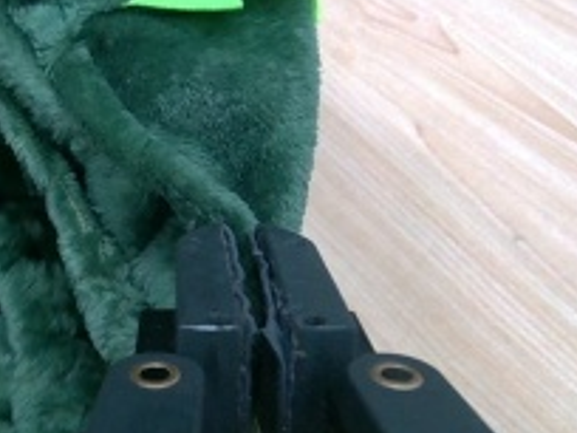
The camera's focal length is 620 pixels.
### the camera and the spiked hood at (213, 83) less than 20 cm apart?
yes

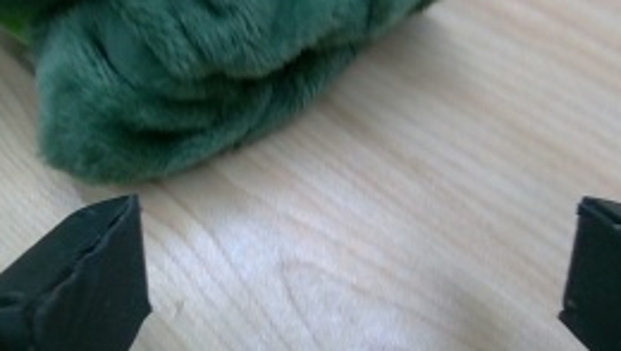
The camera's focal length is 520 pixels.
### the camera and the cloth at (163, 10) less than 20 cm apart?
yes

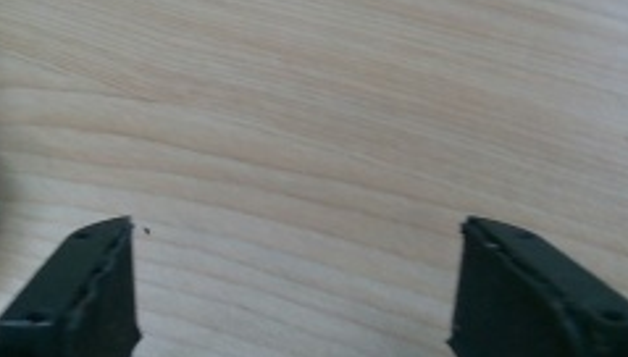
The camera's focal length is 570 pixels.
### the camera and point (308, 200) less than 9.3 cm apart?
no

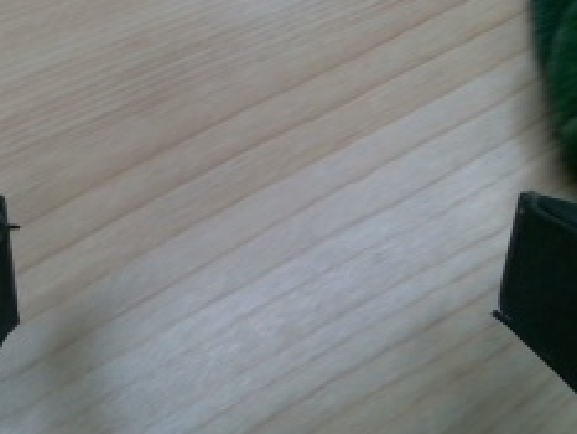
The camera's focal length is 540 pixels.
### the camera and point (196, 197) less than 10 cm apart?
no

